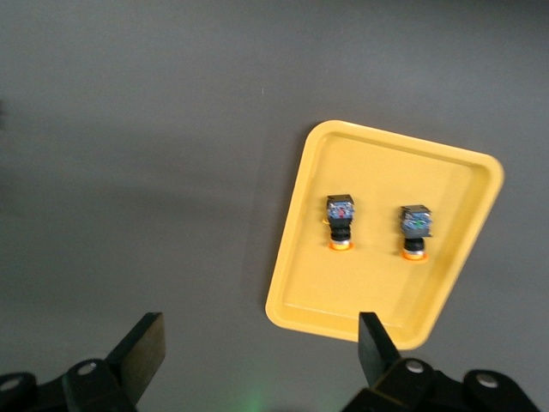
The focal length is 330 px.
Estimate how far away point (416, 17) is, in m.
0.40
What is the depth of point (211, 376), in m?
0.62
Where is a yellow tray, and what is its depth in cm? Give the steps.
Position in the image: (389, 171)
Edge pixels: (287, 217), (465, 260)
Span in pixels = sqrt((465 - 287)^2 + (260 - 217)^2) = 183 px
Actual span: about 26.5 cm
Depth = focal length * actual span / span in pixels = 330 * 26.5 / 183 = 47.8 cm
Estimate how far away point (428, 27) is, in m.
0.40
